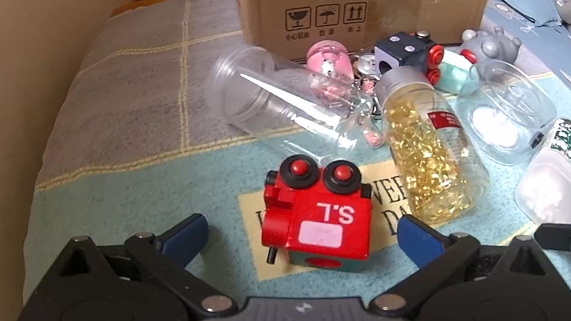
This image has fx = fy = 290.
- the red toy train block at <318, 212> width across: 4.8 cm.
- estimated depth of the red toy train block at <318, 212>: 12.7 cm.
